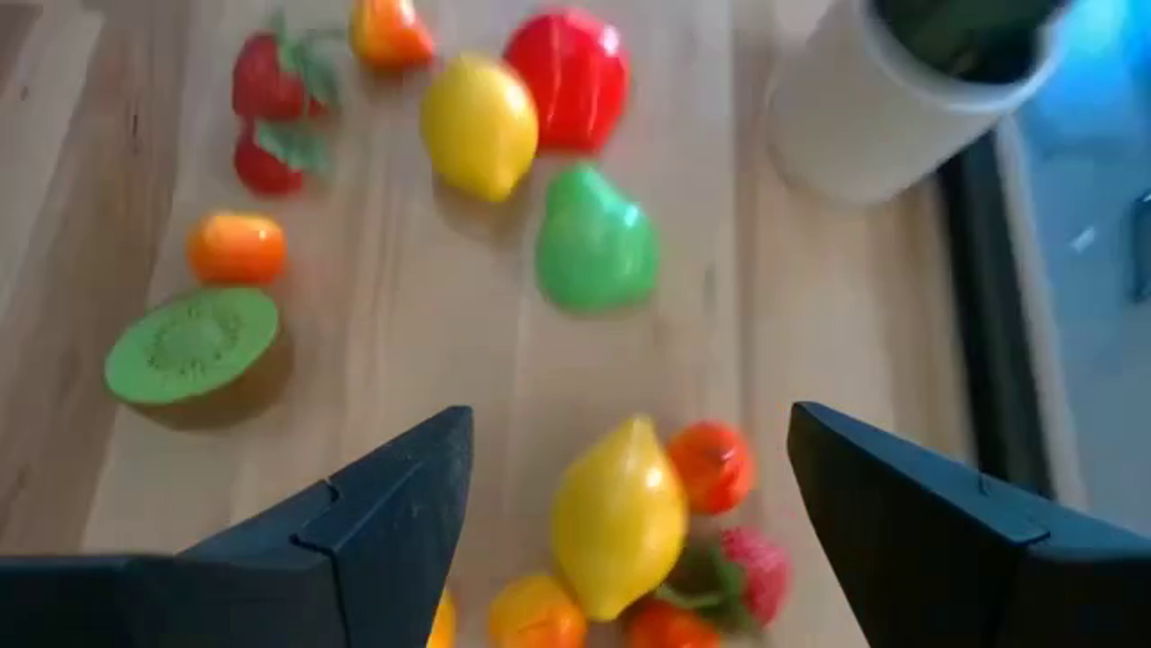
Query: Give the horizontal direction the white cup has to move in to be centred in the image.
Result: Left
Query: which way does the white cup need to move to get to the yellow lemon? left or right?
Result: Left
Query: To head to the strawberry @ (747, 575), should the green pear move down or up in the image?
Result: Down
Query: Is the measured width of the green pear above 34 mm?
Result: Yes
